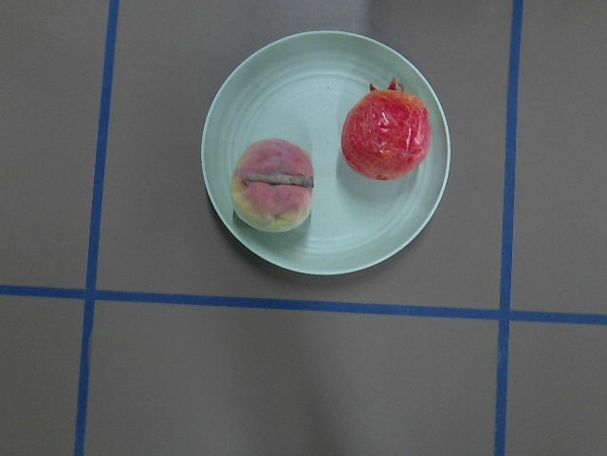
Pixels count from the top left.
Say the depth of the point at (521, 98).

43.1 cm

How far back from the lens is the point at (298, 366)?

42.7 cm

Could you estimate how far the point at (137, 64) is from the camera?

44.3 cm

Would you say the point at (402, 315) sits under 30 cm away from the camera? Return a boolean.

false

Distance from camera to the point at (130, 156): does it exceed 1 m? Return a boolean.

false

